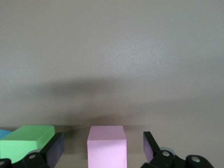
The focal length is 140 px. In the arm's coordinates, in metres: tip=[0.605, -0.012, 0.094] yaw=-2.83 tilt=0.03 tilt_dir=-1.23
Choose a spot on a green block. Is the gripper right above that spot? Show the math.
Green block: pixel (28, 140)
Going straight down, the gripper lands at: (106, 110)
Offset right in the image: about -0.120 m
Offset up in the image: about -0.029 m
Image right, in the arm's axes = (cos(yaw), sin(yaw)) = (cos(-2.83), sin(-2.83)) = (-0.952, -0.307)
Image up, in the arm's axes = (-sin(yaw), cos(yaw)) = (0.307, -0.952)
Move = offset right * image right + offset up * image up = -0.120 * (-0.952, -0.307) + (-0.029) * (0.307, -0.952) = (0.105, 0.064) m
Goal = tip + move = (0.605, -0.012) + (0.105, 0.064) = (0.710, 0.052) m
Length of the move = sqrt(0.105^2 + 0.064^2) = 0.123 m
Lined up (within 0.02 m)? 0.123 >= 0.02, so no
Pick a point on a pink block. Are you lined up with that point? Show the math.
Pink block: pixel (106, 143)
Going straight down, the gripper lands at: (106, 110)
Offset right in the image: about 0.002 m
Offset up in the image: about -0.036 m
Image right, in the arm's axes = (cos(yaw), sin(yaw)) = (cos(-2.83), sin(-2.83)) = (-0.952, -0.307)
Image up, in the arm's axes = (-sin(yaw), cos(yaw)) = (0.307, -0.952)
Move = offset right * image right + offset up * image up = 0.002 * (-0.952, -0.307) + (-0.036) * (0.307, -0.952) = (-0.013, 0.034) m
Goal = tip + move = (0.605, -0.012) + (-0.013, 0.034) = (0.592, 0.022) m
Length of the move = sqrt((-0.013)^2 + 0.034^2) = 0.036 m
Lined up (within 0.02 m)? 0.036 >= 0.02, so no
